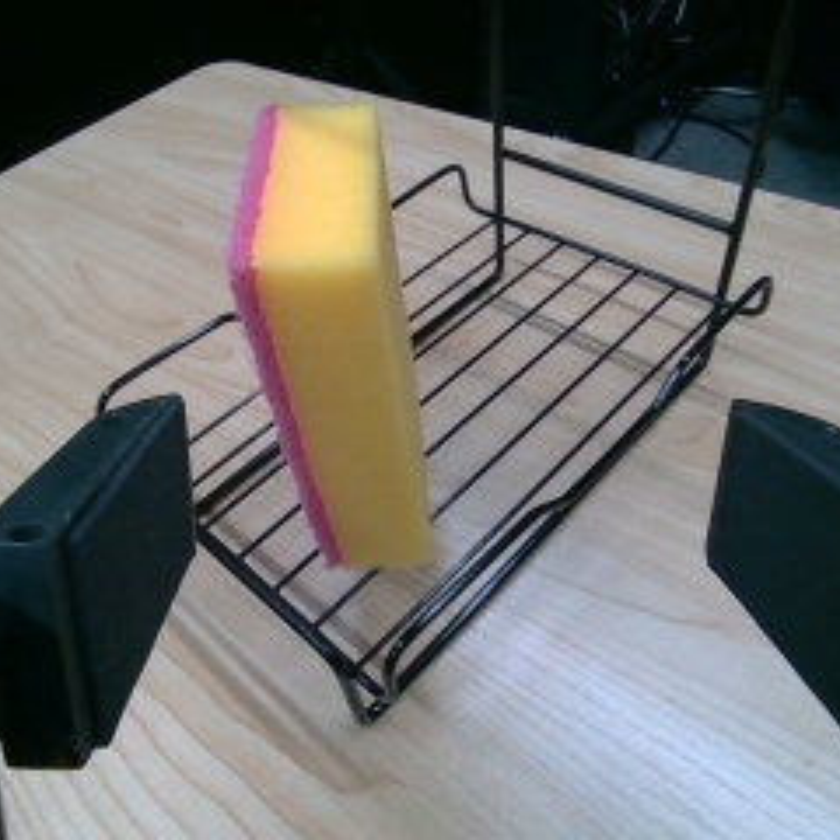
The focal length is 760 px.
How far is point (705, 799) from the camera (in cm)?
19.9
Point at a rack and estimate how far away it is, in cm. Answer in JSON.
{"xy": [565, 337], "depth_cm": 32.9}
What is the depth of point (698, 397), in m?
0.296
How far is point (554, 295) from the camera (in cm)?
34.9
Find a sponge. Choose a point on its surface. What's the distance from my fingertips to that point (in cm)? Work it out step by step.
Where the fingertips would meet: pixel (450, 464), depth ≈ 11.2 cm
Sponge: pixel (313, 253), depth ≈ 14.4 cm
Ahead = object depth - fingertip depth = 14.4 - 11.2 = 3.2 cm
Right of the fingertips ≈ -2.3 cm
Down from the fingertips ≈ -3.8 cm
Straight-line distance = sqrt(ahead^2 + right^2 + down^2) = sqrt(3.2^2 + (-2.3)^2 + (-3.8)^2) = 5.5 cm
